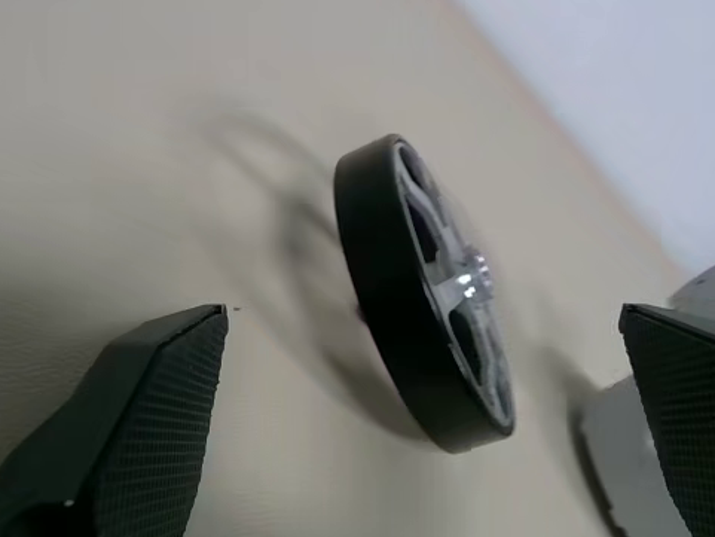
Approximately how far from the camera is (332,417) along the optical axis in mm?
130

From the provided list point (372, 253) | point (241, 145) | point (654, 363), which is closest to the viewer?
point (654, 363)

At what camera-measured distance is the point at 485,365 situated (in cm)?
14.0

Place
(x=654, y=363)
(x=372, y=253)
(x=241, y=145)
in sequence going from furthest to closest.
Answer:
(x=241, y=145) > (x=372, y=253) > (x=654, y=363)

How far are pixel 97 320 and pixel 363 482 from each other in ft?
0.210

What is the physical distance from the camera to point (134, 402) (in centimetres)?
6.5

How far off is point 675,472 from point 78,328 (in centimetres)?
9.6

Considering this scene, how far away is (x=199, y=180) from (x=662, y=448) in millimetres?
113

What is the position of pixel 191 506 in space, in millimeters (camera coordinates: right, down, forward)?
(-24, 35, 86)

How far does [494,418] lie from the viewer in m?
0.129

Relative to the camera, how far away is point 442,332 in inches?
4.69

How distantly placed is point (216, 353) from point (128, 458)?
3.4 centimetres

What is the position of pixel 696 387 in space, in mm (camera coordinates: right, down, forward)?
(46, 16, 77)

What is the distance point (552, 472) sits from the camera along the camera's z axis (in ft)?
0.649

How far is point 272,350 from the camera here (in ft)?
0.422

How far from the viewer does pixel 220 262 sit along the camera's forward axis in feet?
0.435

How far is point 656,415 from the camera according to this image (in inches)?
3.54

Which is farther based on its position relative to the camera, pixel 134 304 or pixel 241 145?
pixel 241 145

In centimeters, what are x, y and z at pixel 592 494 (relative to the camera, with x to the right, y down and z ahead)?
(8.8, 8.5, 21.3)

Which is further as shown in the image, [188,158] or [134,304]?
[188,158]

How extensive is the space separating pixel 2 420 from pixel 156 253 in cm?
4.5

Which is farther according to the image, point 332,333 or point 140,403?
point 332,333
